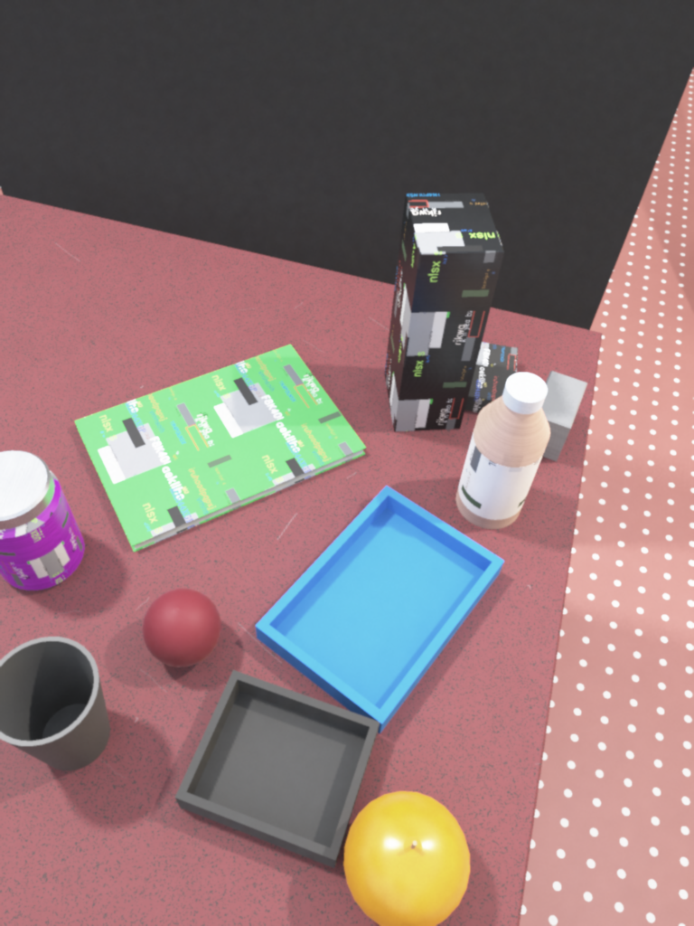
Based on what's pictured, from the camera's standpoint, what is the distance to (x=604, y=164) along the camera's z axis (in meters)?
0.852

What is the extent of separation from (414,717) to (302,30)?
72.5 centimetres

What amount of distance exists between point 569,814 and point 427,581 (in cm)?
75.3

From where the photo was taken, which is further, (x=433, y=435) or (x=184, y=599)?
(x=433, y=435)

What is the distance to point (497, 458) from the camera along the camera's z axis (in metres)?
0.585

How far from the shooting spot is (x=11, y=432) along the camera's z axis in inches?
27.57

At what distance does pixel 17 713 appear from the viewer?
500 mm

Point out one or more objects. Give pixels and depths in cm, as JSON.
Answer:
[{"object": "cup", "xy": [52, 703], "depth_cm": 53.4}, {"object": "tray", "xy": [379, 605], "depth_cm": 60.6}]

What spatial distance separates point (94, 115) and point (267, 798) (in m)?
0.882

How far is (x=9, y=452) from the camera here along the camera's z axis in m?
0.558

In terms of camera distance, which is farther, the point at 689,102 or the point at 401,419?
the point at 689,102

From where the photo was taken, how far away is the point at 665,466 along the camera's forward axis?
1594 millimetres

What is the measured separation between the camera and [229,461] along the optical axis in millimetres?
678

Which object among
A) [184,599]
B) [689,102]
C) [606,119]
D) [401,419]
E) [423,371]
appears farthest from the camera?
[689,102]

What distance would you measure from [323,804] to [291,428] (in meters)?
0.326

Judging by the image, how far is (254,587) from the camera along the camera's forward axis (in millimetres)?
615

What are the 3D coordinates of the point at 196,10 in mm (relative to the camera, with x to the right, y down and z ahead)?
(-169, -508, 856)

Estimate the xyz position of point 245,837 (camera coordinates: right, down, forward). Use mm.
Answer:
(-67, 247, 502)
